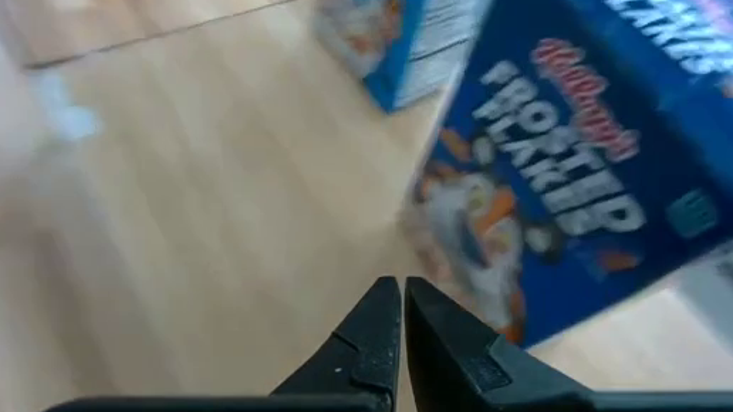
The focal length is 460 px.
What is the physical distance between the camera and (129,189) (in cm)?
18.9

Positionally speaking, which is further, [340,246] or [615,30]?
[340,246]

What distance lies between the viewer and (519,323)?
0.448 ft

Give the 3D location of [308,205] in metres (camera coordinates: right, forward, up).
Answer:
(-0.025, 0.198, 0.000)

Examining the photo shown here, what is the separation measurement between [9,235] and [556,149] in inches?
9.50

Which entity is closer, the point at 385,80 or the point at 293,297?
the point at 293,297

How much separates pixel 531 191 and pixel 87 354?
0.191 meters

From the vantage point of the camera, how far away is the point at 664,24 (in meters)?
0.084

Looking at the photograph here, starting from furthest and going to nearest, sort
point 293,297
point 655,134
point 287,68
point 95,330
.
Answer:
point 287,68 → point 95,330 → point 293,297 → point 655,134

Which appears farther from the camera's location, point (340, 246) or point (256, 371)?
point (340, 246)

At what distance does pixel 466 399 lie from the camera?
62 millimetres

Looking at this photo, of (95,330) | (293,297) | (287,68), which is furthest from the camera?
(287,68)

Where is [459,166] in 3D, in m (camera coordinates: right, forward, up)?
(0.029, 0.144, 0.012)

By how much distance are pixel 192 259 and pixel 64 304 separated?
0.250 ft

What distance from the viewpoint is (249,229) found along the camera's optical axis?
188mm

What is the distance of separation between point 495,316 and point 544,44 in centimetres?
8.6

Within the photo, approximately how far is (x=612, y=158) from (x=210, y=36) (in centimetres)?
21.4

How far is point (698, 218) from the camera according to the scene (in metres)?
0.079

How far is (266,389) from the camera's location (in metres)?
0.157

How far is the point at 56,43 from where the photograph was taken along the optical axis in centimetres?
28.3

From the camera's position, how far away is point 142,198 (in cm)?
18.8

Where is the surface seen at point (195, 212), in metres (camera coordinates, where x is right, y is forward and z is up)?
(-0.070, 0.189, -0.003)
